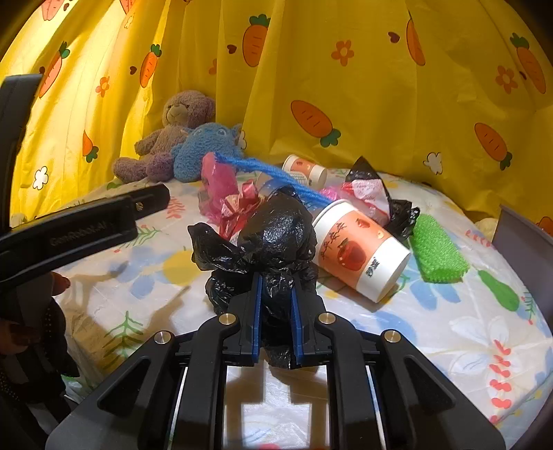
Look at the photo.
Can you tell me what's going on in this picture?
A black gripper reaches over a pile of paper cups, crumpled plastic and other odds and ends on a patterned sheet, with plush toys and a yellow carrot-print cloth behind.
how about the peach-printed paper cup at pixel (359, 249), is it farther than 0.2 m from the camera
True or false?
False.
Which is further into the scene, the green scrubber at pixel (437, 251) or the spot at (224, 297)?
The green scrubber at pixel (437, 251).
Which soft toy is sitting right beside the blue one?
A brownish-grey teddy bear is next to the blue plush toy.
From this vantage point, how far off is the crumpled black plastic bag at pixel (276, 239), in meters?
0.115 m.
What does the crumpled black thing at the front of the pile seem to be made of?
Thin, shiny plastic
